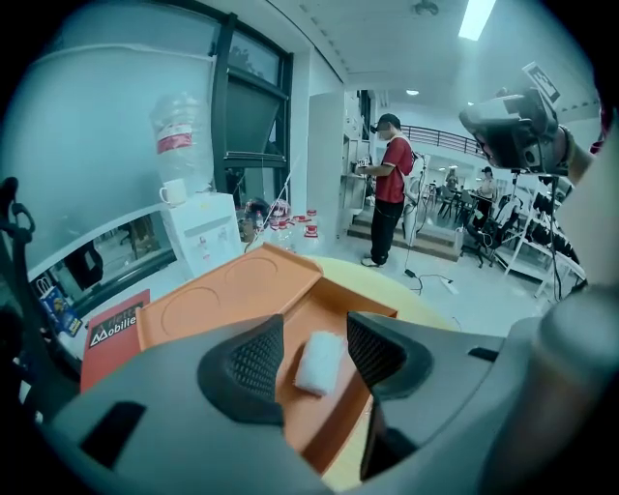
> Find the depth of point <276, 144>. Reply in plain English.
About 1.56 m from the camera.
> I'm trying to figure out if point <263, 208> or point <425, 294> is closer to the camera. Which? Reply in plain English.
The nearer one is point <425, 294>.
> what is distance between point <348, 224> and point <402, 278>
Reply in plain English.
Estimated: 1.19 m.
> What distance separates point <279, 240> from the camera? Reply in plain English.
Approximately 1.28 m.
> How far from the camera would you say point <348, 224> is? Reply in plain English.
Its depth is about 2.28 m.
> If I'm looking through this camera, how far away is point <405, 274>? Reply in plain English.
The camera is 1.46 m from point <405, 274>.
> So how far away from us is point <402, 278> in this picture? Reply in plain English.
It's about 1.40 m away.
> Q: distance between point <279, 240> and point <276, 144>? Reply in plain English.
Straight line: 1.24 m.
